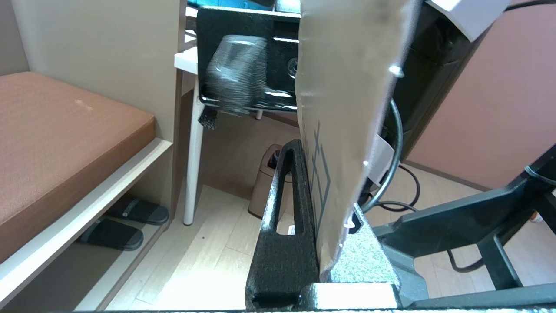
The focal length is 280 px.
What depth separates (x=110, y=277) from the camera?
894 mm

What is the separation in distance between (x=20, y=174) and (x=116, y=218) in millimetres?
512

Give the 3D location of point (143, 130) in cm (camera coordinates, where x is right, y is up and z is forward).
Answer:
(-40.3, 9.3, 83.8)

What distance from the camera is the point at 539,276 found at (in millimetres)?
1509

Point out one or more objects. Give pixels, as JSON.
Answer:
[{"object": "sign", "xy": [343, 122]}]

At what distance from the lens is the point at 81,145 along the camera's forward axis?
0.680m

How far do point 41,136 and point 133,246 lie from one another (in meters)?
0.473

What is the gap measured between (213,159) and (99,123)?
0.813 meters

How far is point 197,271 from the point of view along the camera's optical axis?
3.466 ft

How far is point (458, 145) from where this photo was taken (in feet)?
6.325

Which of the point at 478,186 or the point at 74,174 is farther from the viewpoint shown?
the point at 478,186

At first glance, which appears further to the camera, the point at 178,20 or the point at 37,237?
the point at 178,20

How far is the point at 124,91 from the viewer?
0.868 meters

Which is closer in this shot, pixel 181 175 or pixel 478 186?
pixel 181 175

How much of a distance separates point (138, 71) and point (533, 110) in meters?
2.149

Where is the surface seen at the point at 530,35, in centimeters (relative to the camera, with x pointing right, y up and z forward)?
(135.5, 67.8, 151.0)

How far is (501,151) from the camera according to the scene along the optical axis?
1.881 meters

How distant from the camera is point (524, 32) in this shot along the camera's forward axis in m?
1.509
